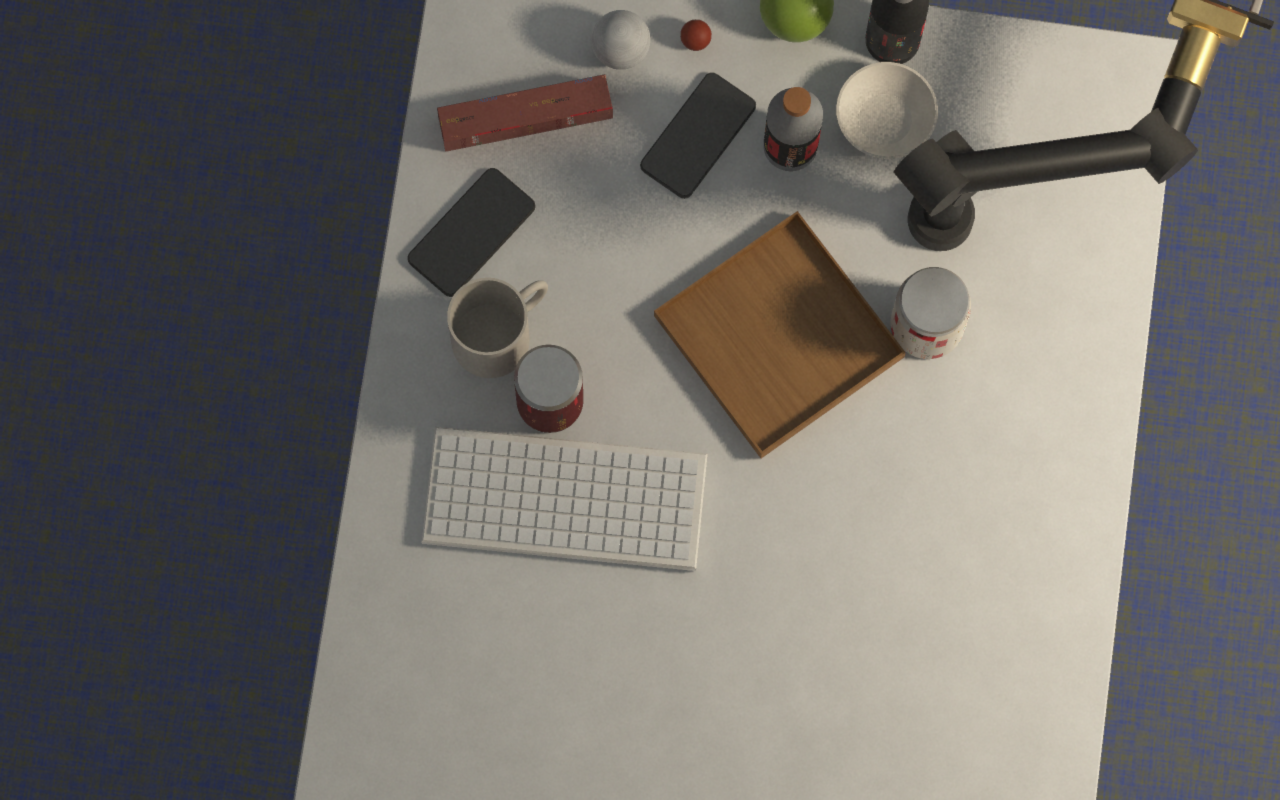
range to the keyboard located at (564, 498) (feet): 13.4
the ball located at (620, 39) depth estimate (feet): 13.7
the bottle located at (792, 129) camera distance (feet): 13.4
